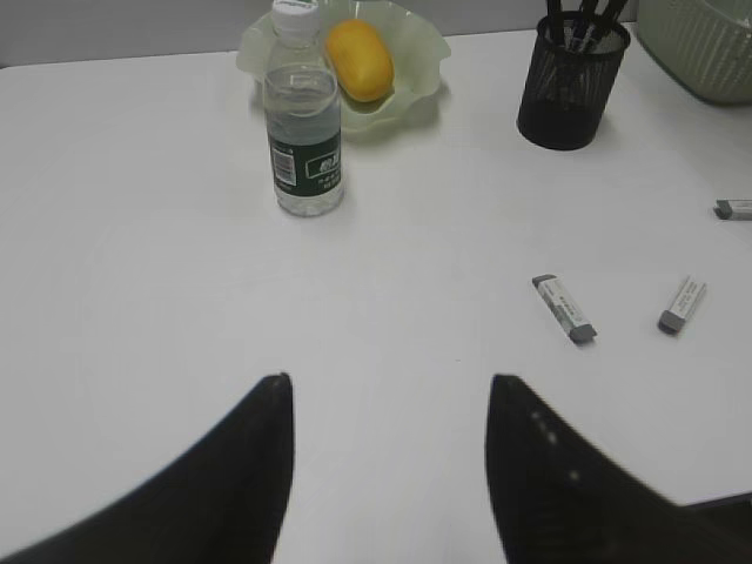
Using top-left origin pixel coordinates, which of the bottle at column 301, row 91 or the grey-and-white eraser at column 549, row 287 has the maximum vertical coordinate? The grey-and-white eraser
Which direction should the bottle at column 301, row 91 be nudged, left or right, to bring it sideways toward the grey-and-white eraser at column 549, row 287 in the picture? Right
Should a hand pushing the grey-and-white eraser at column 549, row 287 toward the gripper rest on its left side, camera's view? No
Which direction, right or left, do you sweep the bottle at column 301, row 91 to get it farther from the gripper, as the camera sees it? Left
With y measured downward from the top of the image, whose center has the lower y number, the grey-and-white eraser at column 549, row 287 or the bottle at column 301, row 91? The bottle
